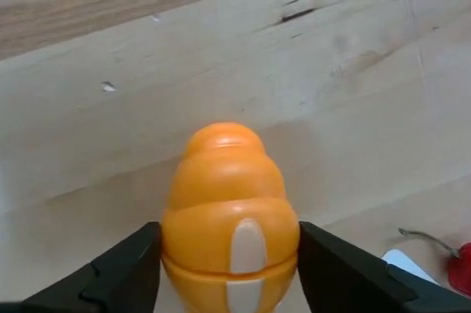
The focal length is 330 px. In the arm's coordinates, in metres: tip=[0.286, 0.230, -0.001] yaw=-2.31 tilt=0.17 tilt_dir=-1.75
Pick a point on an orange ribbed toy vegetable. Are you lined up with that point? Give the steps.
Orange ribbed toy vegetable: pixel (229, 240)
Going straight down, the gripper lands at: (234, 239)
Offset right in the picture ≈ -0.007 m
Offset up in the picture ≈ 0.009 m
Picture right, in the arm's axes = (cos(yaw), sin(yaw)) = (cos(-2.31), sin(-2.31)) = (-0.674, -0.739)
Picture up, in the arm's axes = (-sin(yaw), cos(yaw)) = (0.739, -0.674)
Move = offset right × picture right + offset up × picture up = -0.007 × (-0.674, -0.739) + 0.009 × (0.739, -0.674) = (0.011, -0.001) m
New position = tip + move = (0.286, 0.230) + (0.011, -0.001) = (0.297, 0.229) m
Distance to move = √(0.011² + (-0.001)²) = 0.011 m
Lined up (within 0.02 m)? 0.011 < 0.02, so yes
